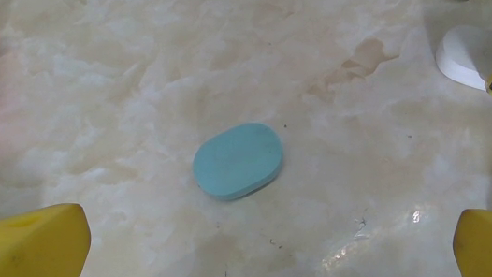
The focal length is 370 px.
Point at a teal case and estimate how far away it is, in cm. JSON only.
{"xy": [238, 160], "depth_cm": 23.5}
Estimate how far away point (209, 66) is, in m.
0.298
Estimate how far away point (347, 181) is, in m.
0.249
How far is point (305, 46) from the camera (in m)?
0.302
